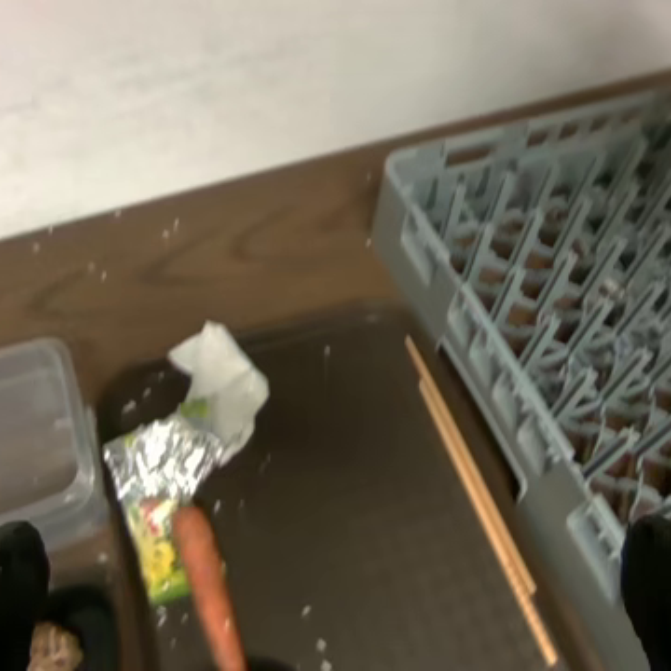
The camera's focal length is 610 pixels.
<question>Which one's closer to my fingers, the slim orange carrot or the crumpled white tissue?
a) the crumpled white tissue
b) the slim orange carrot</question>
<answer>b</answer>
<question>Robot self-check: advance 200 millimetres in gripper direction; still short of the textured dark brown tray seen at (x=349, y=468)?
a) No
b) Yes</question>
<answer>b</answer>
<question>How far is the textured dark brown tray displaced sideways from the gripper fingers?</question>
<answer>right by 12 millimetres</answer>
